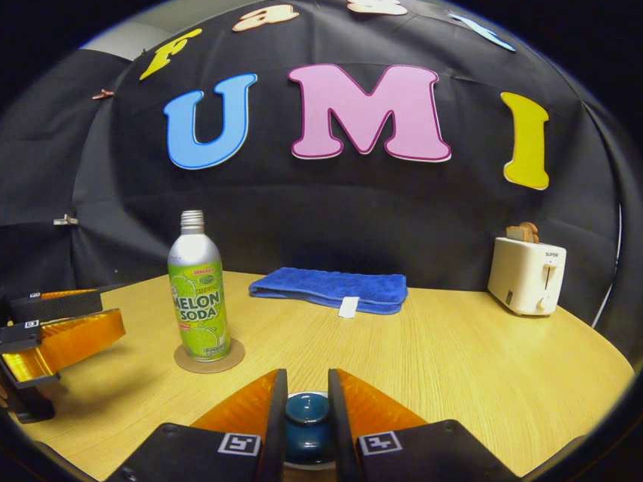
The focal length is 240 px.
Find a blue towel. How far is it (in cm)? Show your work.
Location: (328, 288)
Edge pixels: (250, 285), (406, 295)
Apparent span = √((406 - 250)² + (295 - 285)²) = 156 px
True span ≈ 37.2 cm
Depth = focal length × true span / apparent span = 240 × 37.2 / 156 = 57.2 cm
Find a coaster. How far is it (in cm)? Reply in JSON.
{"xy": [210, 366], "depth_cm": 25.7}
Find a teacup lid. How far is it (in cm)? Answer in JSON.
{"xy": [306, 417], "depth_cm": 9.7}
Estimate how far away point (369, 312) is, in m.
0.468
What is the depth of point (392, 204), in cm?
54.5
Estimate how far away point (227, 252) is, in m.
0.742
